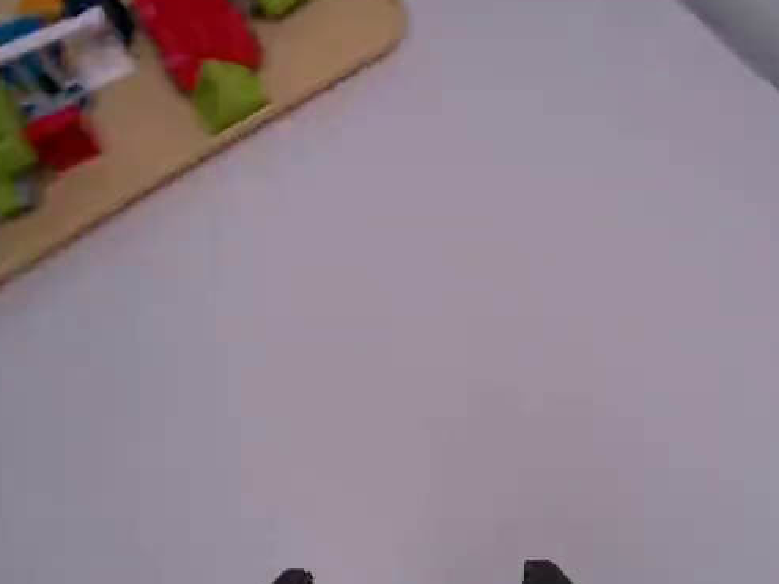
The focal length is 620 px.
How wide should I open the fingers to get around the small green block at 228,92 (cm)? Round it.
4cm.
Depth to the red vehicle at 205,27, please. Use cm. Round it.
39cm.
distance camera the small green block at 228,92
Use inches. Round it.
15in.
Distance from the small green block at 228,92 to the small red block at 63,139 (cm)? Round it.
11cm.
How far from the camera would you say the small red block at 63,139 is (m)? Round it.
0.38m.
